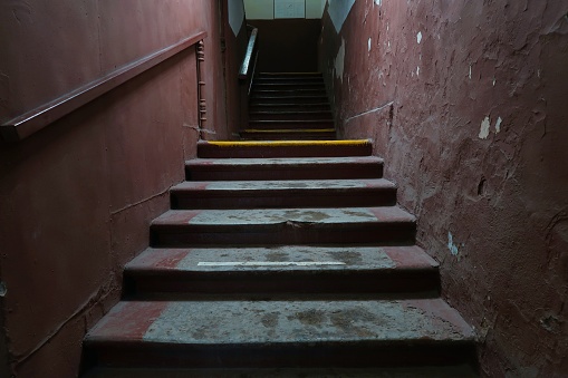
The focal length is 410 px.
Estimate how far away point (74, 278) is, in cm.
168.3
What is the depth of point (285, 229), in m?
2.311
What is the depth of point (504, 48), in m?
1.551
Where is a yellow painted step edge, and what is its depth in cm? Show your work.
Position in the image: (289, 143)
Edges: (208, 143), (369, 143)
Span in pixels = 369 - 208 = 161 px
Physical span: about 125.8 cm
Distance from the camera = focal length * physical span / span in pixels = 410 * 125.8 / 161 = 320.4 cm
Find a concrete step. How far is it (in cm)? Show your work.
Position in the image: (278, 336)
Edges: (87, 336), (472, 332)
Span in pixels = sqrt((472 - 87)^2 + (336 - 332)^2) = 385 px
Physical span: about 163.6 cm
Distance from the camera = focal length * physical span / span in pixels = 410 * 163.6 / 385 = 174.2 cm
